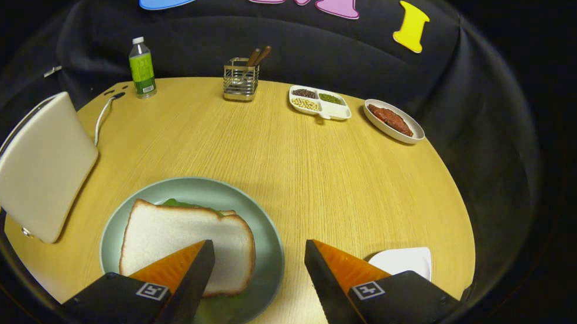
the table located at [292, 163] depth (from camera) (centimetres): 30.6
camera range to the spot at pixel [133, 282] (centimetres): 5.2
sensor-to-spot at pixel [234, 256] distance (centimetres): 15.1
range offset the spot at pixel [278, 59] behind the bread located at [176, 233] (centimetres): 40.5
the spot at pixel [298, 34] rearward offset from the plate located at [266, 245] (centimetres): 29.9
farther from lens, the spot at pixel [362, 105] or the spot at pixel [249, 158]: spot at pixel [362, 105]
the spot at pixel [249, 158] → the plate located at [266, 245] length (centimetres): 16.1
